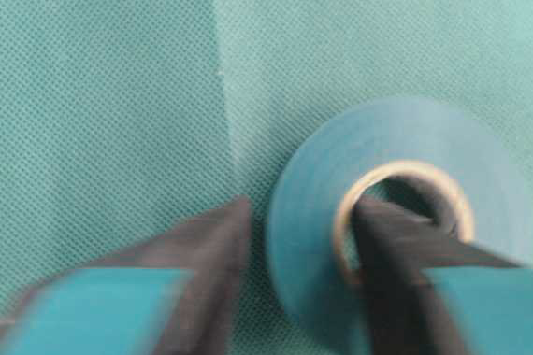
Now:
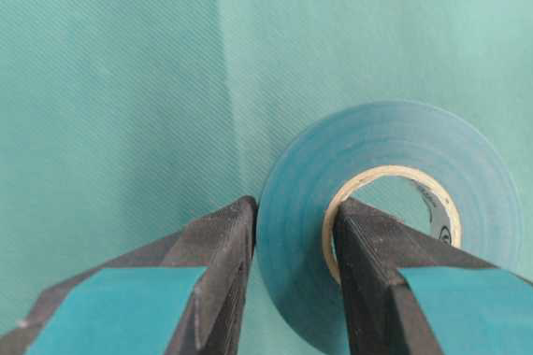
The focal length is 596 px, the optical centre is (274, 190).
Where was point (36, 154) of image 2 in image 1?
out of view
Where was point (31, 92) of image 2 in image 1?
out of view
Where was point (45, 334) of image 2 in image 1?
on the gripper
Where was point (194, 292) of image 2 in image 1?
on the gripper
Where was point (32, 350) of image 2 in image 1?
on the gripper
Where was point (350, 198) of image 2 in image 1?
moved
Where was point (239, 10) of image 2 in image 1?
out of view
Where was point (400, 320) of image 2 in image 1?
on the gripper
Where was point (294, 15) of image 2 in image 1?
out of view
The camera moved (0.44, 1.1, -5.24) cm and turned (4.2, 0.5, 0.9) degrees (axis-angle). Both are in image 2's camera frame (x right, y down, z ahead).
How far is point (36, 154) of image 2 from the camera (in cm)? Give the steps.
Match in image 1: out of view, so can't triangulate
Depth ≈ 21.4 cm
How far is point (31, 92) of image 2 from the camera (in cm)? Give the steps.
Match in image 1: out of view, so can't triangulate
Depth ≈ 21.6 cm
